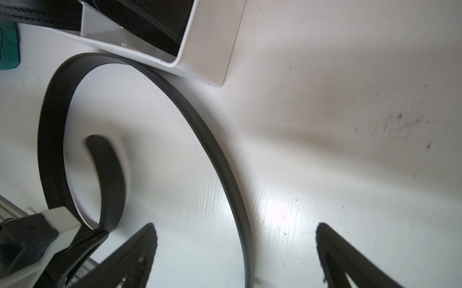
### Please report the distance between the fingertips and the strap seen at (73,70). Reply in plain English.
Straight-line range from the fingertips to the strap seen at (73,70): 35.0 cm.

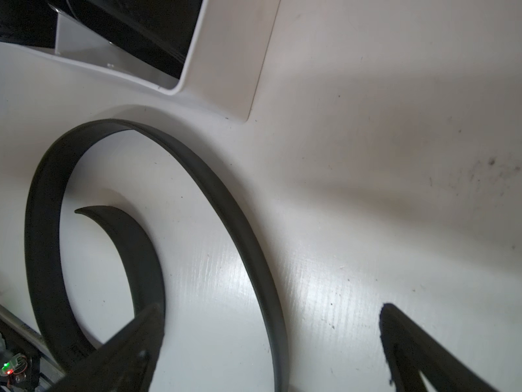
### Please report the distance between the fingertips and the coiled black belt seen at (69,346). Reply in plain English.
Straight-line range from the fingertips to the coiled black belt seen at (69,346): 34.4 cm.

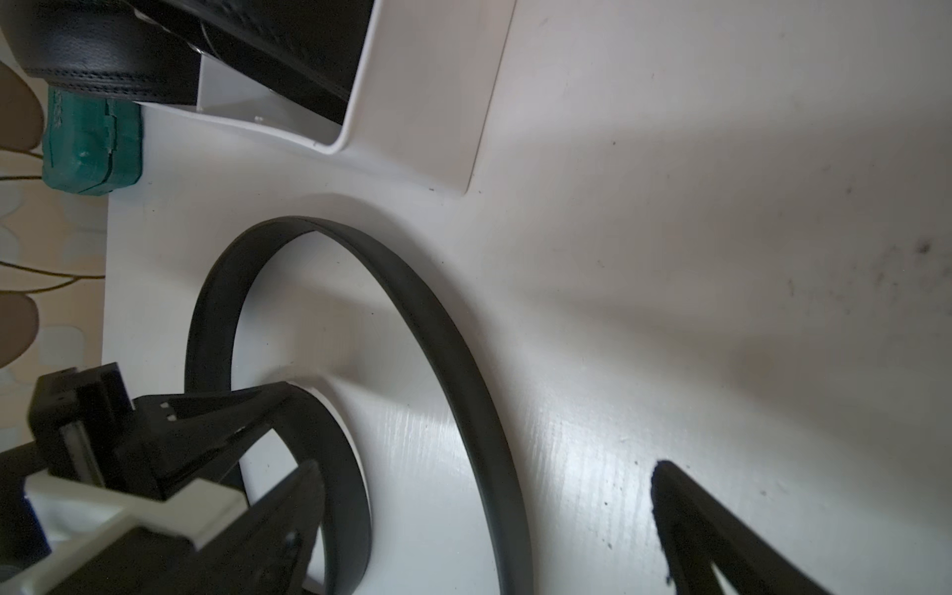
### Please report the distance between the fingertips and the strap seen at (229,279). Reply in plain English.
Straight-line range from the fingertips to the strap seen at (229,279): 28.3 cm.

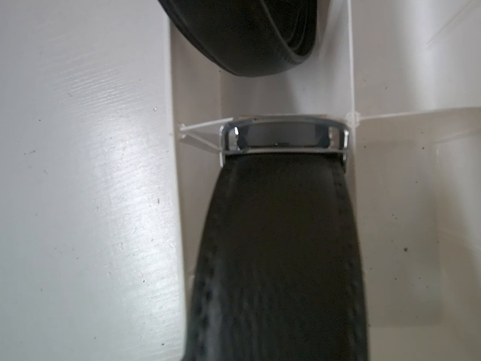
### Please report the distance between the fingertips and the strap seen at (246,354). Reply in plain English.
Straight-line range from the fingertips to the strap seen at (246,354): 4.9 cm.

